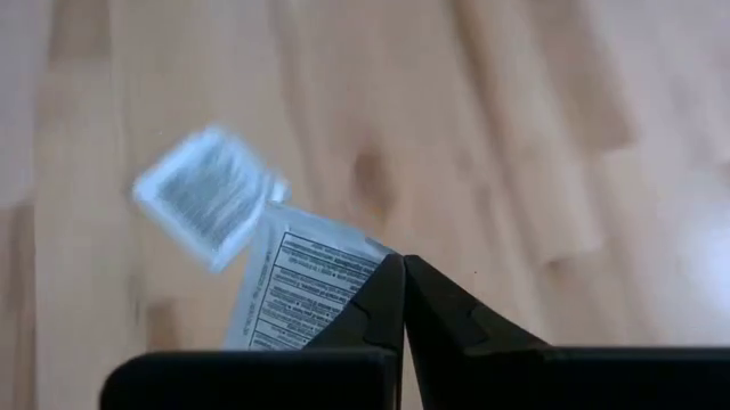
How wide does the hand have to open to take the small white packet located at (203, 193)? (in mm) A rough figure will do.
56 millimeters
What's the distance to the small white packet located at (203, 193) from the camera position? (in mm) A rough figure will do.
173 millimeters
